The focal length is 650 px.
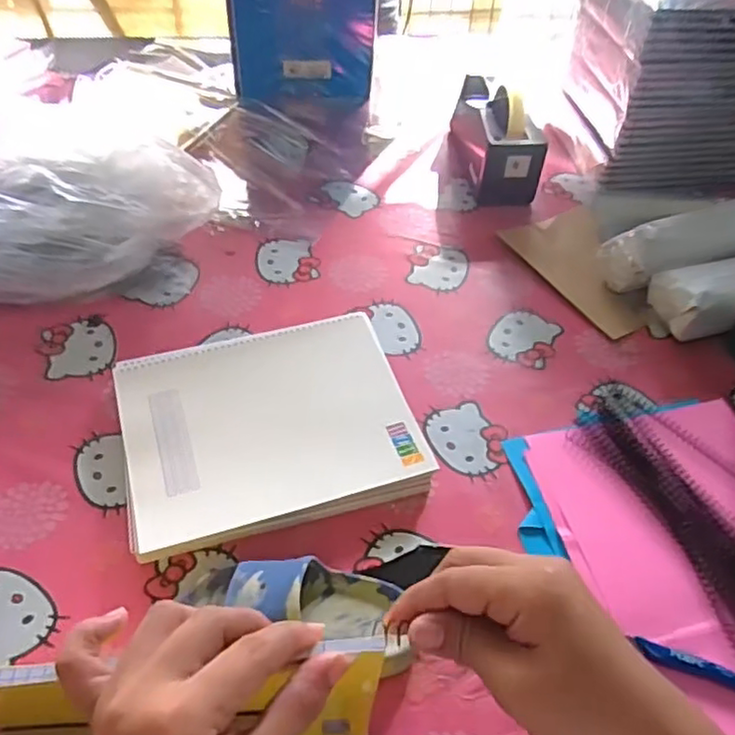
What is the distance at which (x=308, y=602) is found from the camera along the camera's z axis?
0.49 meters

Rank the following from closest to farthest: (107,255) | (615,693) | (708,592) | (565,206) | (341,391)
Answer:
(615,693)
(708,592)
(341,391)
(107,255)
(565,206)

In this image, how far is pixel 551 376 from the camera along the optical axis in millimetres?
670

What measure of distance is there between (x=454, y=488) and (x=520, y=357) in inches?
7.06

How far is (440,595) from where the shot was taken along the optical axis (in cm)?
28.9

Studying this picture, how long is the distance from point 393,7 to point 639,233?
819mm

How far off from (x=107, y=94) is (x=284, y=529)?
825mm

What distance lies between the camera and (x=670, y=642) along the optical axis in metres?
0.50

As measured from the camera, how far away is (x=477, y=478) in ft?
1.94

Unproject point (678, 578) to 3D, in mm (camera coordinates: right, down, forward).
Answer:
(252, 171, 526)

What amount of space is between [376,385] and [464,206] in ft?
1.19

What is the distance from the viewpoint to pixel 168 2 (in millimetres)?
1633

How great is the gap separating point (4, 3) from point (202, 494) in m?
1.73

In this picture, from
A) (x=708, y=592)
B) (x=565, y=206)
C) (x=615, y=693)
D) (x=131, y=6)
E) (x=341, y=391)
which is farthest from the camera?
(x=131, y=6)

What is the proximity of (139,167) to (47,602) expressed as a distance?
430 mm

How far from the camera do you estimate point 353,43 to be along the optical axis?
0.97 metres

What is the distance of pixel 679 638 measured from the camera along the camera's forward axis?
498 mm

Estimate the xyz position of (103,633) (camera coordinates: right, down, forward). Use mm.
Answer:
(-114, 114, 280)

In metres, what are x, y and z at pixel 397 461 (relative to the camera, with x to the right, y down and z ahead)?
(0.026, 0.081, 0.560)

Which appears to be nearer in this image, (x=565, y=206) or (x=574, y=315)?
(x=574, y=315)

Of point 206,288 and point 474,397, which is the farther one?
point 206,288

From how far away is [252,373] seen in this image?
2.045 ft

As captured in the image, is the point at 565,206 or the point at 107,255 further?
the point at 565,206
